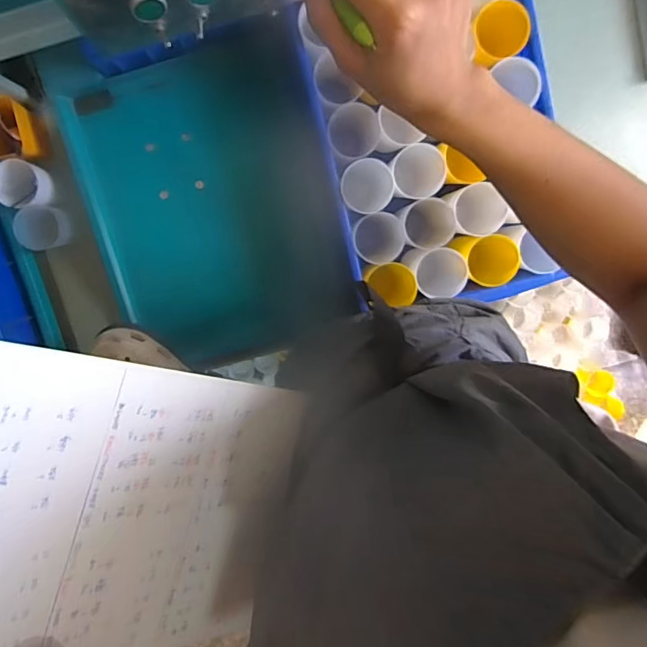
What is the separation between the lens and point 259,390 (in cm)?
38.7

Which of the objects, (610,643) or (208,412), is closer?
(610,643)

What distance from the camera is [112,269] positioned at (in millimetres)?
633

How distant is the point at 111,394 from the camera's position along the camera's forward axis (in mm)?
287

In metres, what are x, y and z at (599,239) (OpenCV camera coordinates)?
(0.181, -0.058, 0.337)

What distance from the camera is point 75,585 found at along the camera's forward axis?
0.972 ft

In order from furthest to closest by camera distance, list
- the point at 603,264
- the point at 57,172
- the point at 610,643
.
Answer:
the point at 57,172, the point at 603,264, the point at 610,643

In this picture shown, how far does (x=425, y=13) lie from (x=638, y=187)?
0.18 m

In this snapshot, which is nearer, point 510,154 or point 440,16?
point 440,16

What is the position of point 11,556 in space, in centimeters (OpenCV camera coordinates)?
(-18.0, 13.3, 26.0)

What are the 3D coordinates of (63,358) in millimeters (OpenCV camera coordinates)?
(-152, 20, 260)

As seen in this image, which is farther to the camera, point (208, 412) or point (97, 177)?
point (97, 177)

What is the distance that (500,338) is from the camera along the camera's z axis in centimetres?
50.1

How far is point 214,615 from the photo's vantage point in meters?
0.40

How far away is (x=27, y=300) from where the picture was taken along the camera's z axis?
63.3cm

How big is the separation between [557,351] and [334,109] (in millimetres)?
862

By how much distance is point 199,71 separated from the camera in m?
0.60

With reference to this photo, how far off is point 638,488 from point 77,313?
0.73 meters

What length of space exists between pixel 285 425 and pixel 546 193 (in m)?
0.27

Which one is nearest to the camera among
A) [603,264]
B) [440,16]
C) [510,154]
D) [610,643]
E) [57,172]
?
[610,643]

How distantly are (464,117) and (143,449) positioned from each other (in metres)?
0.30

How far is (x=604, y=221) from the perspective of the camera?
0.33 m

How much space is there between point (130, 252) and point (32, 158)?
6.97 inches
